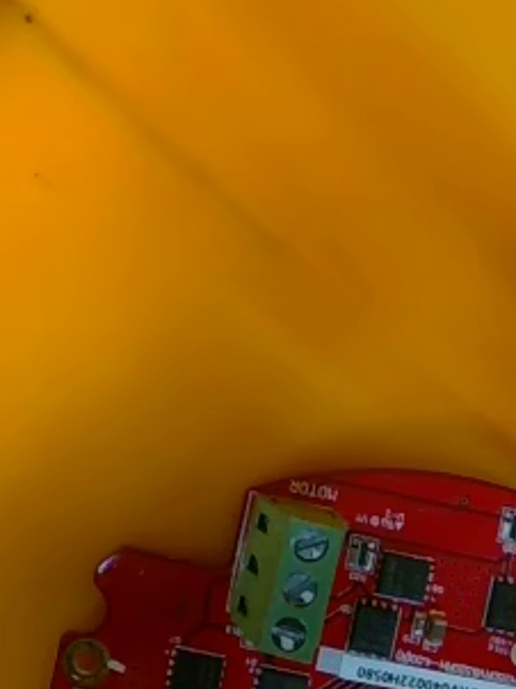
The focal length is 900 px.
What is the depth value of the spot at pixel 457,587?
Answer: 11.6 centimetres
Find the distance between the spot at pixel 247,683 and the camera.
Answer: 11.4 centimetres
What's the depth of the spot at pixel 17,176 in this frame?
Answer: 10.1 centimetres
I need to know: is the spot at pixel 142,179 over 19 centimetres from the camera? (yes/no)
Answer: no
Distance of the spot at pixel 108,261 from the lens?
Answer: 10.6 centimetres
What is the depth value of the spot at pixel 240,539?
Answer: 11.5 centimetres
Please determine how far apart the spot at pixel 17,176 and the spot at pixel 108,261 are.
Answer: 1.5 centimetres
